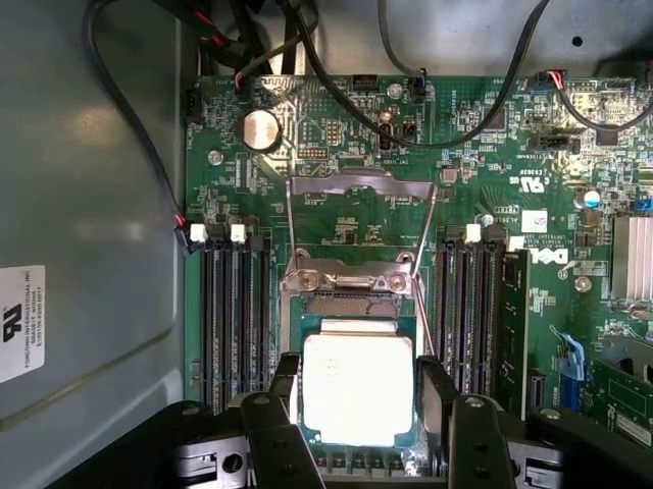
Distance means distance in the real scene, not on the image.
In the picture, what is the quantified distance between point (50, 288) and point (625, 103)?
0.875 feet

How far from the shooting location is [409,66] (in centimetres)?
22.2

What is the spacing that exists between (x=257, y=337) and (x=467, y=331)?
0.363 feet

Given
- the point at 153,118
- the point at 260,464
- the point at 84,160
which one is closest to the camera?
the point at 260,464

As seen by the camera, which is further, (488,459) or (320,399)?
(320,399)

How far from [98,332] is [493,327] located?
180 mm

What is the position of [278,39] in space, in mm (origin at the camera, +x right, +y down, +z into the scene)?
(-28, -121, 229)

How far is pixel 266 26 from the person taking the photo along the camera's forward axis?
22.9 cm

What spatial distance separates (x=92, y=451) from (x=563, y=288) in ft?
0.738

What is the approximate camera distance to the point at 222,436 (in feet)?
0.311

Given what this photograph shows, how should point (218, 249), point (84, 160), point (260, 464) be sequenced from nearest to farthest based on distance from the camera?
point (260, 464)
point (84, 160)
point (218, 249)

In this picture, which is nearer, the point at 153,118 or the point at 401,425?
the point at 401,425

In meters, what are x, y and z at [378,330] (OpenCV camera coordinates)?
(0.020, 0.031, 0.153)

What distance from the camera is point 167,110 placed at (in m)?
0.196

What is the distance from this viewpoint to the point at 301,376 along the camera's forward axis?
0.146 m

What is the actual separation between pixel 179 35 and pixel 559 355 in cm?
26.0

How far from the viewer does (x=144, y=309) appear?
17.8 cm

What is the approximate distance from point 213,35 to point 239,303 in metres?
0.128

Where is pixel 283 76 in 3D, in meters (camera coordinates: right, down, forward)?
(-0.023, -0.091, 0.211)

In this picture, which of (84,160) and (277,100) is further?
(277,100)

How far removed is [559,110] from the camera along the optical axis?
206mm

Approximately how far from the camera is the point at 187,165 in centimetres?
21.4

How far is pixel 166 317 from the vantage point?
201 millimetres
